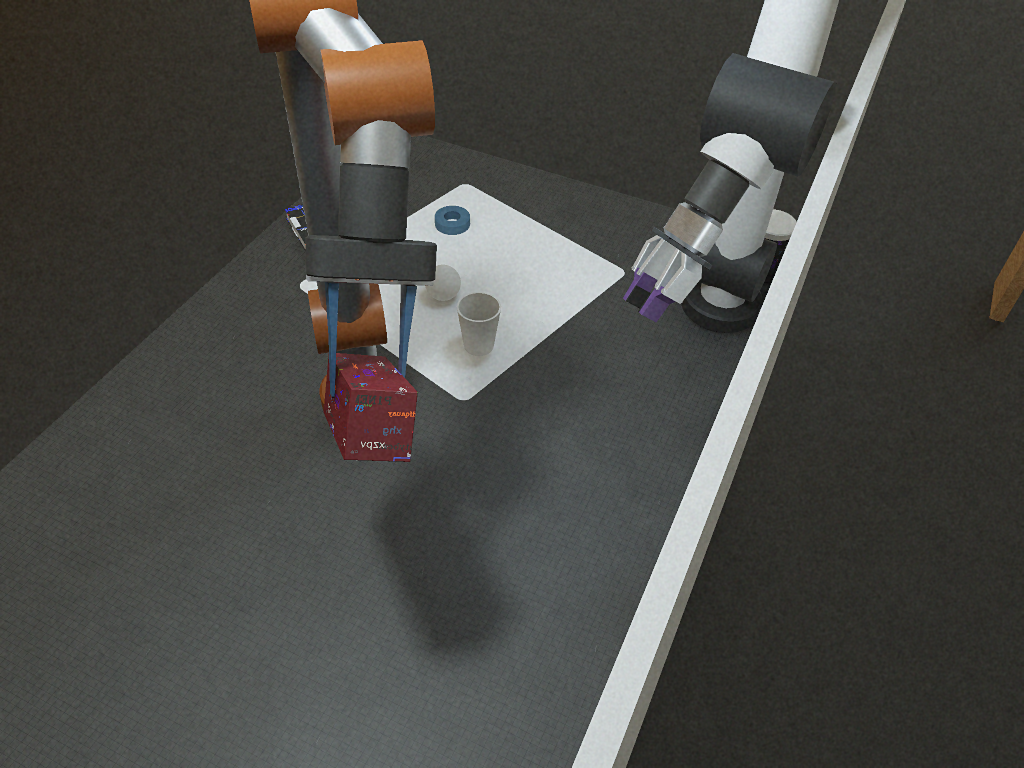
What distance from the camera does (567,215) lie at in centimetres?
172.8

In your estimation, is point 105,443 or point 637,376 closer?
point 105,443

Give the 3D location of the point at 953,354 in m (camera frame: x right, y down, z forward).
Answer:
(1.278, -0.085, 2.535)

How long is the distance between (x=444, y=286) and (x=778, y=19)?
2.349ft

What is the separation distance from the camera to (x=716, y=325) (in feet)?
4.921

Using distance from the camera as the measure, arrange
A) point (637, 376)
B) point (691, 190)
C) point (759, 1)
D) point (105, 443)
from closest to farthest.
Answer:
point (691, 190)
point (105, 443)
point (637, 376)
point (759, 1)

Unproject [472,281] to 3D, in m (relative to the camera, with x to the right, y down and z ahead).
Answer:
(-0.072, -0.186, 1.585)

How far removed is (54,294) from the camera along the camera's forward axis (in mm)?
2594

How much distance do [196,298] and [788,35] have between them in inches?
41.62

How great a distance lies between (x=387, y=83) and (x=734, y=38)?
11.257 ft

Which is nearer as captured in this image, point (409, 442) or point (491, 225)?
point (409, 442)

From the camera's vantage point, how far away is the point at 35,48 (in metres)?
3.591

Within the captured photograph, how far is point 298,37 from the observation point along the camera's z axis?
843mm

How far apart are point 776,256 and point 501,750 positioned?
3.185 ft

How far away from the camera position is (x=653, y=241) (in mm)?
1037

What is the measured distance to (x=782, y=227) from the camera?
1538mm

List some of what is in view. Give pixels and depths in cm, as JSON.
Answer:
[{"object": "cup", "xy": [478, 331], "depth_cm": 140.5}]

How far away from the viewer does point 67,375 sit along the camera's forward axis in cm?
237.7
